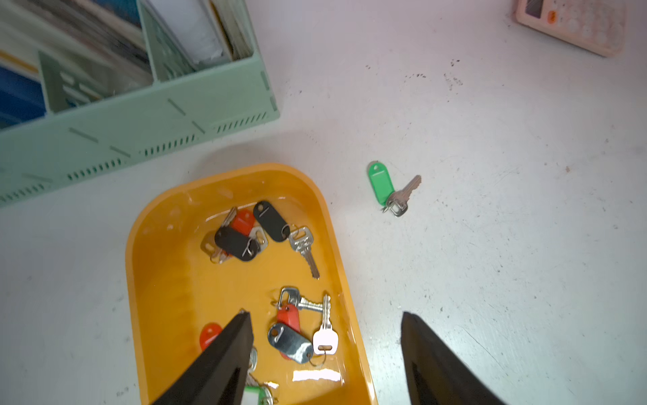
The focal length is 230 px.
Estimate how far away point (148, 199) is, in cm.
24.8
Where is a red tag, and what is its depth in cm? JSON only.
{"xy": [288, 313], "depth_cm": 22.8}
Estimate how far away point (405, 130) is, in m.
0.269
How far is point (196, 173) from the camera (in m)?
0.254
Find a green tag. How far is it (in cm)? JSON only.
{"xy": [378, 173], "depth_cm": 25.7}
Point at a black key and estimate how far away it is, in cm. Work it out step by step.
Position in the image: (268, 217)
Endpoints: (257, 203), (285, 239)
Size in pixels = √((285 − 257)² + (239 − 203)²) = 46 px
True size ≈ 4.9 cm
Depth = focal length × true size ÷ size in pixels = 230 × 4.9 ÷ 46 = 24.5 cm
